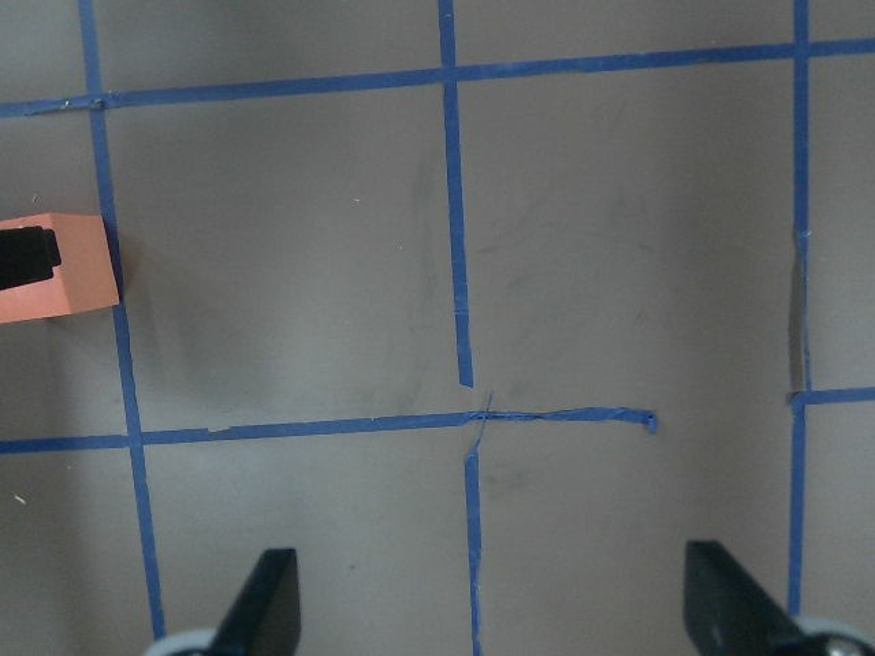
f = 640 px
From the fingertips, the distance to the orange block comes to 363 mm.
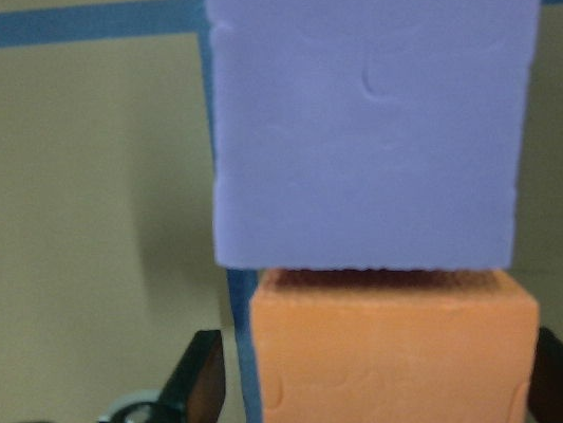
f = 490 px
From the fingertips, the distance to the orange block at (x=394, y=373) comes to 56 mm.
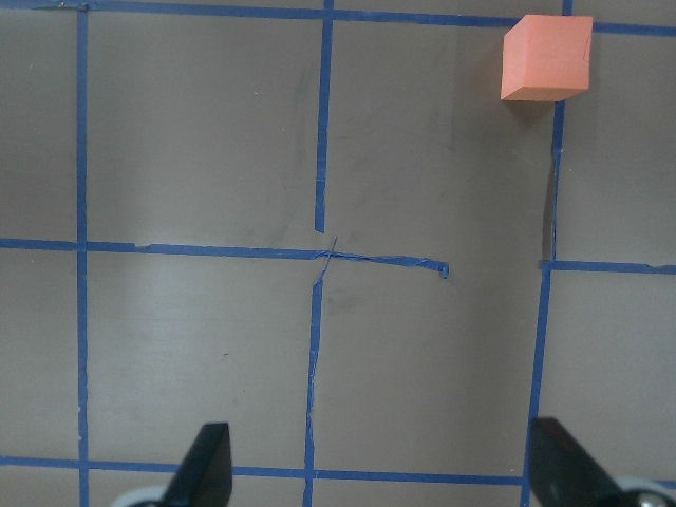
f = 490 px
From the fingertips, the distance to the orange block comes to 396 mm.
